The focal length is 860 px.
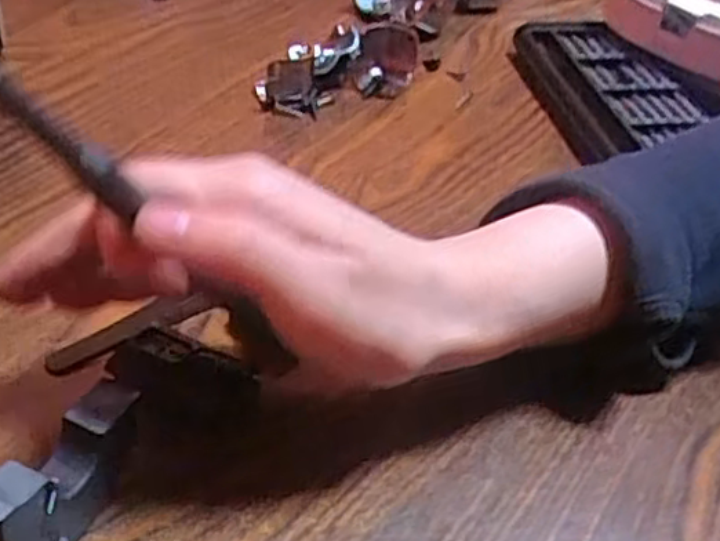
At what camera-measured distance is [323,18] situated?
565 mm

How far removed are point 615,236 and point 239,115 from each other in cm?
23.1

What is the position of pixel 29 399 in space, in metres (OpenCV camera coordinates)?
(-0.112, 0.043, 0.277)

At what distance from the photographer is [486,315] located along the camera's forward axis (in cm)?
26.2

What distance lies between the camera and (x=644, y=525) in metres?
0.268

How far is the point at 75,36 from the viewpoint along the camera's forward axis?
0.505 meters

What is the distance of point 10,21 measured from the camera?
0.514 m

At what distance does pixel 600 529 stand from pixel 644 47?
0.316 meters

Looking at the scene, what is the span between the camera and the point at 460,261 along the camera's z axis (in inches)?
10.78

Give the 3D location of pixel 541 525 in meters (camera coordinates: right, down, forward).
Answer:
(0.054, 0.077, 0.264)

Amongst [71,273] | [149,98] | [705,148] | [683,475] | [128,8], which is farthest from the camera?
[128,8]

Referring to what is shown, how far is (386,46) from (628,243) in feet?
0.800

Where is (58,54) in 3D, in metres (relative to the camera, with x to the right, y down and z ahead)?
(-0.171, -0.121, 0.486)

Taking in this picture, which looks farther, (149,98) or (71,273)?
(149,98)

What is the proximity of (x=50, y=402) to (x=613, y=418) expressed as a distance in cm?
19.1

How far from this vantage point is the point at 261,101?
0.460 meters

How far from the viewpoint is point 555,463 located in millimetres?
284

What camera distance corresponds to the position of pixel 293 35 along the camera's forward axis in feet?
1.783

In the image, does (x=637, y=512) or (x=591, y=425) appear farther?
(x=591, y=425)

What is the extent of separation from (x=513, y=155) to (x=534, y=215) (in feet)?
0.489

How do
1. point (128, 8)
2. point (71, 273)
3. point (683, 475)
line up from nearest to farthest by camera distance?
point (71, 273) < point (683, 475) < point (128, 8)

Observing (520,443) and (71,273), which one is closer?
(71,273)

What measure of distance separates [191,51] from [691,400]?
0.330 m
